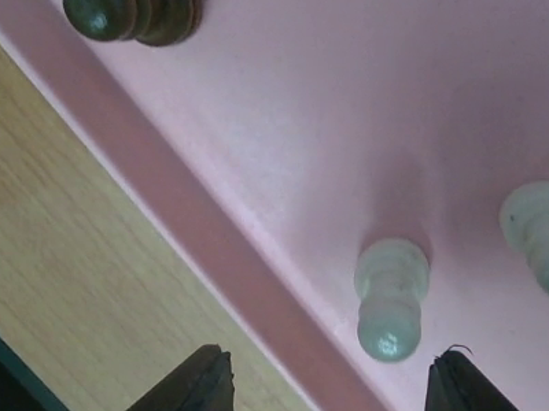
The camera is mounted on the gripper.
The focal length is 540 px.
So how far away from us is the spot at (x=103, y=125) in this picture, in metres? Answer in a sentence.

The camera sees the spot at (x=103, y=125) at a depth of 0.112 metres.

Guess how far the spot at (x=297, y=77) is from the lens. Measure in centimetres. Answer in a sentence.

Along the camera's viewing axis, the spot at (x=297, y=77) is 10.7 centimetres out.

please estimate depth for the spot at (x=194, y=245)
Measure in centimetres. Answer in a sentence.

Looking through the camera, the spot at (x=194, y=245) is about 11.4 centimetres away.

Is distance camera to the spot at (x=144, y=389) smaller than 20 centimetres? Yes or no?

yes

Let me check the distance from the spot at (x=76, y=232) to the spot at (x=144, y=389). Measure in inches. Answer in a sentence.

From the spot at (x=76, y=232) to the spot at (x=144, y=389) it is 1.8 inches.

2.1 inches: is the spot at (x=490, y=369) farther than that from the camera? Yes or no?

yes

